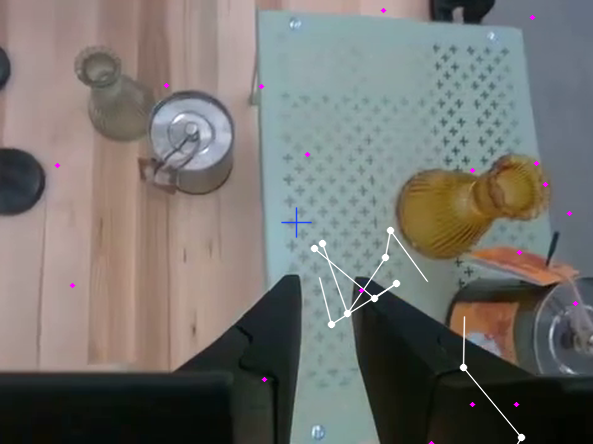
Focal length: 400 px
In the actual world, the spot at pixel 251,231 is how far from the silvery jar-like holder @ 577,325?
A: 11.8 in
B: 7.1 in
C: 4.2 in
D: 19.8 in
A
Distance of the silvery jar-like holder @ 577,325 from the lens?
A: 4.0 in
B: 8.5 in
B
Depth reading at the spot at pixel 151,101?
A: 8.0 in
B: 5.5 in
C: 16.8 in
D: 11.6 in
C
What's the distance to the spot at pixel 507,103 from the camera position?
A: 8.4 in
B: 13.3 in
B
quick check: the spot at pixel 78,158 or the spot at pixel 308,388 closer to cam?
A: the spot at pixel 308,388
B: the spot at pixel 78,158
A
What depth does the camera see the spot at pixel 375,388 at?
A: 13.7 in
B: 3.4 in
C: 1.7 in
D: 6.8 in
B
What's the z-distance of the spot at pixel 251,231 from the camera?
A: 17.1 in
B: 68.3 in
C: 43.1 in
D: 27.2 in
A
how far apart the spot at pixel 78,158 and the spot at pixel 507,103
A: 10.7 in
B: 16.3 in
B
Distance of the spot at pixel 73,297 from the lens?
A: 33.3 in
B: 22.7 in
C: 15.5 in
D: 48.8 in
C
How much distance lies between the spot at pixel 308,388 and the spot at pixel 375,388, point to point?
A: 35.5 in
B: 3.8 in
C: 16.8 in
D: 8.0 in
D
